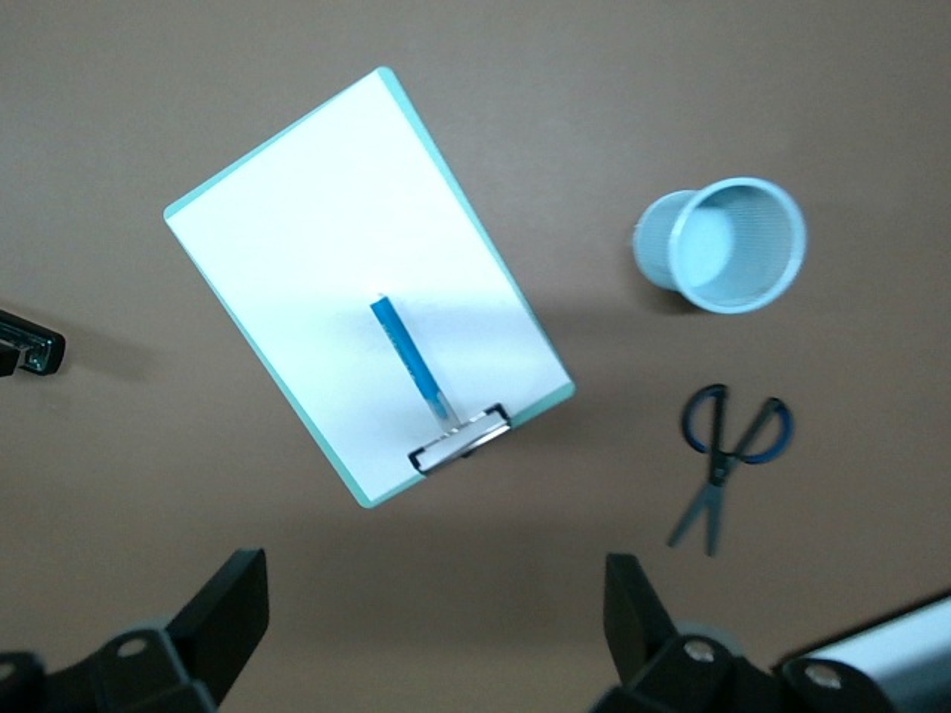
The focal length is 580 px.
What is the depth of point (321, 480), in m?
0.521
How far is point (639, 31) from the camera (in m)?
0.444
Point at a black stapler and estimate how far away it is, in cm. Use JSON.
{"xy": [26, 343], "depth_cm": 48.0}
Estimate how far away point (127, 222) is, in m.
0.474
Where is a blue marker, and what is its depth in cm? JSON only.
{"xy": [406, 352], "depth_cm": 48.1}
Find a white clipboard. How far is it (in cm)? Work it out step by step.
Location: (363, 340)
Edges: (273, 137), (473, 449)
Size in the image = sqrt((473 - 273)^2 + (449 - 137)^2) = 371 px
Physical size ≈ 30.8 cm
Depth = focal length * physical size / size in the image = 580 * 30.8 / 371 = 48.2 cm
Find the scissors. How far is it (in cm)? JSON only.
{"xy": [722, 458], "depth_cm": 51.3}
